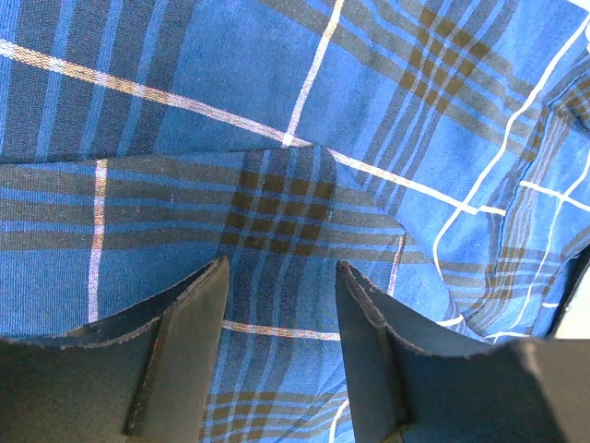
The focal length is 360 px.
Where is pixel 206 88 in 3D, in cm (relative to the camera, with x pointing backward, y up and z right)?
(-11.4, 4.3, -2.8)

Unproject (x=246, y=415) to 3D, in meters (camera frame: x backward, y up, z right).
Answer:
(-0.167, -0.089, -0.022)

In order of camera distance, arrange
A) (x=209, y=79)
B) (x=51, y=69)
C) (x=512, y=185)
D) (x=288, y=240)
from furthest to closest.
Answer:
(x=512, y=185) > (x=288, y=240) > (x=209, y=79) > (x=51, y=69)

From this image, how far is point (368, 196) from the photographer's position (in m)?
0.17

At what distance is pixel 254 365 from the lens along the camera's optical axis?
0.16 meters

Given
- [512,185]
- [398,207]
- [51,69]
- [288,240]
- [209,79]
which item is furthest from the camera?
[512,185]

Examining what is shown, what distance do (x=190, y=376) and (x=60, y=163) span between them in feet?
0.24

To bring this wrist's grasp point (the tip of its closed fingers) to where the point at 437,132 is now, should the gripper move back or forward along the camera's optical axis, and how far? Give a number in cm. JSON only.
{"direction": "forward", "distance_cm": 2.6}

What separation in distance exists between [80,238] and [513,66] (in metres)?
0.20

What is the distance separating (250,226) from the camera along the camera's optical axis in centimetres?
14.5

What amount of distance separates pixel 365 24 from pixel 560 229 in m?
0.25

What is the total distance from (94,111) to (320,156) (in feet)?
0.26

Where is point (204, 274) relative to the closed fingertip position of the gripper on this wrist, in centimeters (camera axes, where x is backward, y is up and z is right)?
(2.7, 0.1, -2.4)

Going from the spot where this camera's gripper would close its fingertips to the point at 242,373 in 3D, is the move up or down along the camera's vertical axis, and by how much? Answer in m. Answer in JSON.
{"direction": "down", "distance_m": 0.049}

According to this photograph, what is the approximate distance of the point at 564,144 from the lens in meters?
0.24

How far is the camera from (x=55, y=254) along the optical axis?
114 millimetres

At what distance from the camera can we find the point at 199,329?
11.2cm

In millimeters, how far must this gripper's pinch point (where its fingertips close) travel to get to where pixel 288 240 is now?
12

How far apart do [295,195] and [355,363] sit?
69 millimetres

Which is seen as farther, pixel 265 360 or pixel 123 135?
pixel 265 360

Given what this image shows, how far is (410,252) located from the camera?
18.3 cm

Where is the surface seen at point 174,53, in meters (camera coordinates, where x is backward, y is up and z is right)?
(-0.106, 0.050, -0.035)

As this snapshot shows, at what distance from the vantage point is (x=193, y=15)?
0.342ft

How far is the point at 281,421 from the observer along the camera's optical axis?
175mm

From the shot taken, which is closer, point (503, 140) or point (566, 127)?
point (503, 140)

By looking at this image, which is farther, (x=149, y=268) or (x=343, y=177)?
(x=343, y=177)
